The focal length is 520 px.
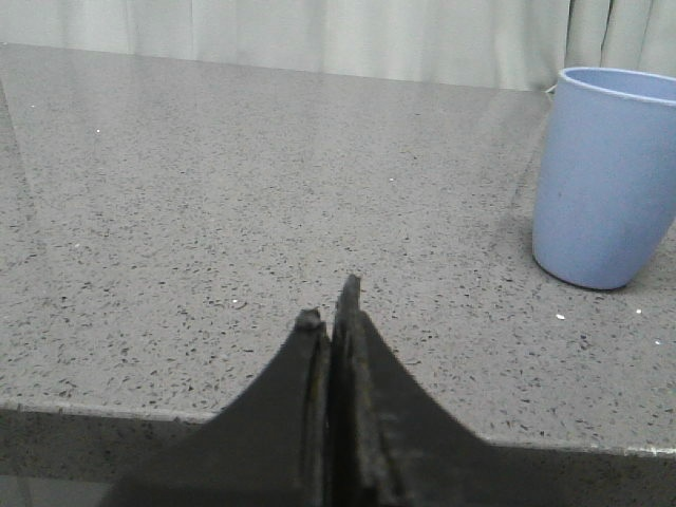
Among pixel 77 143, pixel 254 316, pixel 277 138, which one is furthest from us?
pixel 277 138

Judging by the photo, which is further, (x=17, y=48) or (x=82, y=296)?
(x=17, y=48)

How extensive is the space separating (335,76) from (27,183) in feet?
1.575

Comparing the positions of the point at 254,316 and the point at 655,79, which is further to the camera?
the point at 655,79

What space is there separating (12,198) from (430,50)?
0.580 metres

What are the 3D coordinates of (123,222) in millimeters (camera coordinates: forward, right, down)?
(307, -127, -5)

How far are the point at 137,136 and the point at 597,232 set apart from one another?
36.0cm

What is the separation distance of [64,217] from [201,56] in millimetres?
499

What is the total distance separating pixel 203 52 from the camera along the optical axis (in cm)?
74.1

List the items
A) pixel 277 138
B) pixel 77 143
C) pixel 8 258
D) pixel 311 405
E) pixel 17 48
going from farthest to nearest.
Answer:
1. pixel 17 48
2. pixel 277 138
3. pixel 77 143
4. pixel 8 258
5. pixel 311 405

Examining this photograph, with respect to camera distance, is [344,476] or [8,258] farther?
[8,258]

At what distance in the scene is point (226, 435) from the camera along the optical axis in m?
0.067

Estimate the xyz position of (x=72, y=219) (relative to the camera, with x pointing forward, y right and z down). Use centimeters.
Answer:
(30.6, -15.7, -0.6)

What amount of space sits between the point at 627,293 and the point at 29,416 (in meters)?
0.287

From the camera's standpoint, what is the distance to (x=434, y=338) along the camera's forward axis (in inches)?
9.26

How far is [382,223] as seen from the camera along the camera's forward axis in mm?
335

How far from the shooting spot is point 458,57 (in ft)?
2.432

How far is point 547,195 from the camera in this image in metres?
0.280

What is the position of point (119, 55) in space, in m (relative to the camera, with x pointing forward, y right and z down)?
(0.737, -0.309, -0.246)

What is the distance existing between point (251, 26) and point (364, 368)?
71.4 centimetres

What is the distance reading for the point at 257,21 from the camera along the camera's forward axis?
71.8 cm

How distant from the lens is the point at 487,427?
192 millimetres

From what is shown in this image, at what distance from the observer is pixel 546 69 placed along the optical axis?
745 mm
